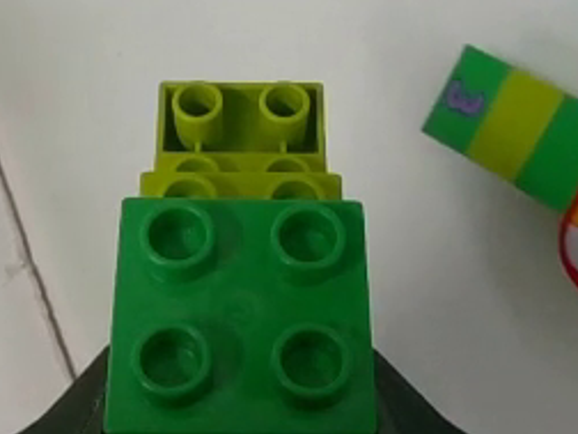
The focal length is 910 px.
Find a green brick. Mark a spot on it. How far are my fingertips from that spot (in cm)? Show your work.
Where the fingertips would meet: at (240, 369), depth ≈ 14.9 cm
Green brick: at (244, 343), depth ≈ 10.7 cm
Ahead = object depth - fingertip depth = 10.7 - 14.9 = -4.2 cm
Right of the fingertips ≈ 0.1 cm
Down from the fingertips ≈ -0.9 cm
Straight-line distance = √(ahead² + right² + down²) = √((-4.2)² + 0.1² + (-0.9)²) = 4.3 cm
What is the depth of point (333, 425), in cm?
10.3
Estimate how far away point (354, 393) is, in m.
0.10
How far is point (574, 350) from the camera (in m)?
0.29
